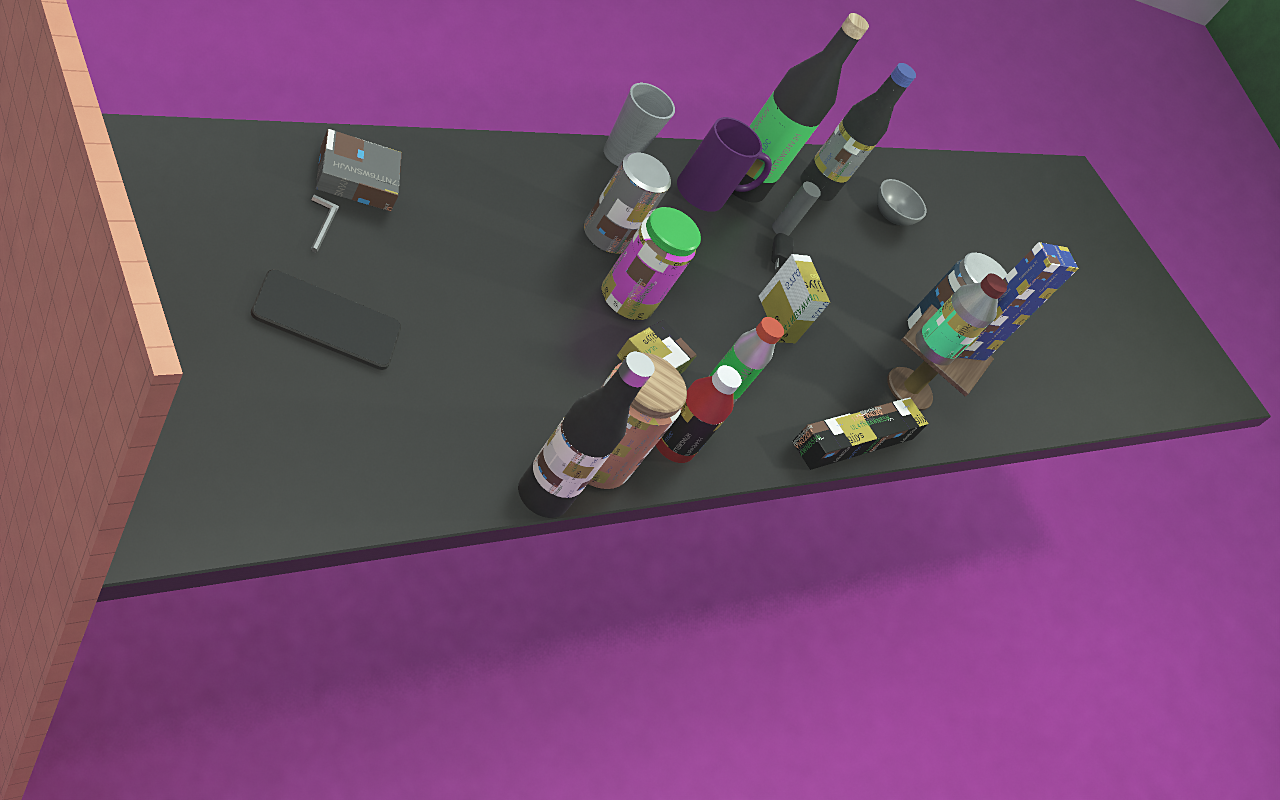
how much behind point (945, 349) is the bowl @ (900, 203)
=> Measured from the camera, the bowl @ (900, 203) sits behind point (945, 349) by 0.37 metres.
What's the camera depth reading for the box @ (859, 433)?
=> The depth at the box @ (859, 433) is 1.76 metres.
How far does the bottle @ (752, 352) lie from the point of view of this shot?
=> The bottle @ (752, 352) is at a depth of 1.66 metres.
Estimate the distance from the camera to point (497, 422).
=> Point (497, 422) sits 1.55 metres from the camera.
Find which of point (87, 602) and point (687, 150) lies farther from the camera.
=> In terms of distance to the camera, between point (87, 602) and point (687, 150) the larger belongs to point (687, 150).
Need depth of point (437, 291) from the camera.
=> The z-distance from the camera to point (437, 291) is 1.63 metres.
